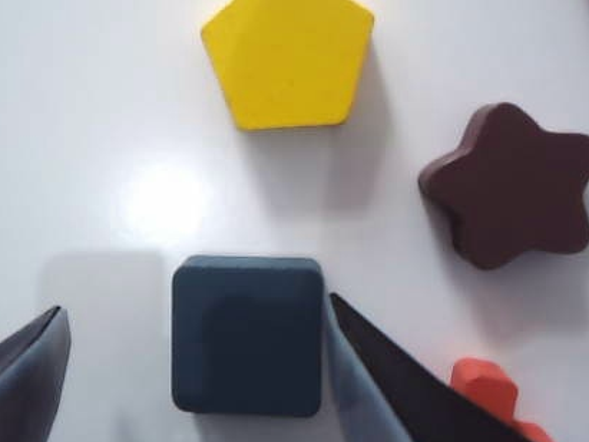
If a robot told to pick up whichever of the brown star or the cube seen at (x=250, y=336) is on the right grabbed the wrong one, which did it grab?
the cube

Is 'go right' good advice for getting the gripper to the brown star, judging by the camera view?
yes

